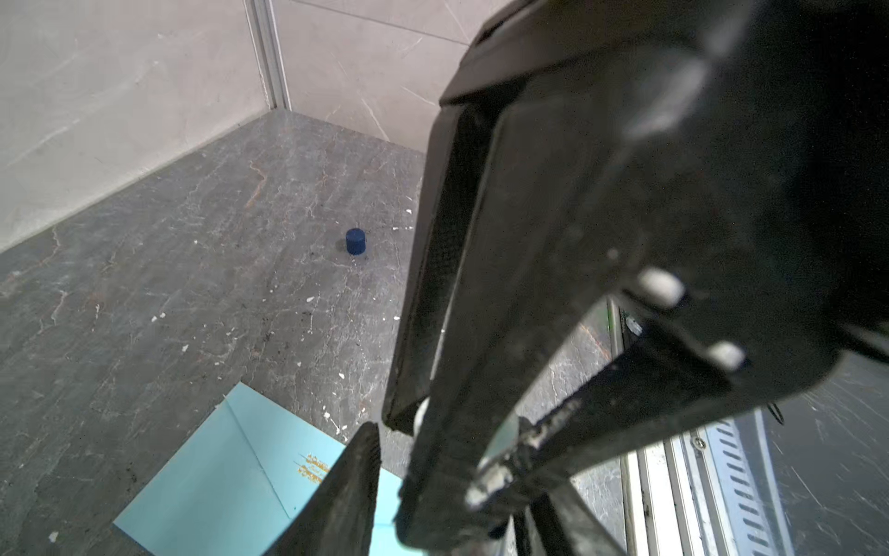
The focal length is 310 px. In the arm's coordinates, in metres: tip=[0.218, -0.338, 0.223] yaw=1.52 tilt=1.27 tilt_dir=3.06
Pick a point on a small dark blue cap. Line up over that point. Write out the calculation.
Small dark blue cap: pixel (356, 244)
Going straight down, the gripper lands at: (413, 543)
Gap right in the picture ≈ -0.097 m
Gap up in the picture ≈ 0.286 m
Picture right, in the arm's axes = (cos(yaw), sin(yaw)) = (cos(1.52), sin(1.52)) = (0.051, 0.999)
Picture up, in the arm's axes = (-sin(yaw), cos(yaw)) = (-0.999, 0.051)
Move = gap right · picture right + gap up · picture up = -0.097 · (0.051, 0.999) + 0.286 · (-0.999, 0.051) = (-0.291, -0.082) m
Target = tip + move = (0.218, -0.338) + (-0.291, -0.082) = (-0.073, -0.420) m
Distance to move = √((-0.291)² + (-0.082)²) = 0.302 m
Already lined up (within 0.02 m)? 0.302 ≥ 0.02, so no
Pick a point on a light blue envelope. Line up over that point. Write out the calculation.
Light blue envelope: pixel (233, 487)
Going straight down, the gripper lands at: (413, 543)
Gap right in the picture ≈ -0.146 m
Gap up in the picture ≈ 0.031 m
Picture right, in the arm's axes = (cos(yaw), sin(yaw)) = (cos(1.52), sin(1.52)) = (0.051, 0.999)
Picture up, in the arm's axes = (-sin(yaw), cos(yaw)) = (-0.999, 0.051)
Move = gap right · picture right + gap up · picture up = -0.146 · (0.051, 0.999) + 0.031 · (-0.999, 0.051) = (-0.038, -0.144) m
Target = tip + move = (0.218, -0.338) + (-0.038, -0.144) = (0.180, -0.482) m
Distance to move = √((-0.038)² + (-0.144)²) = 0.149 m
Already lined up (within 0.02 m)? 0.149 ≥ 0.02, so no
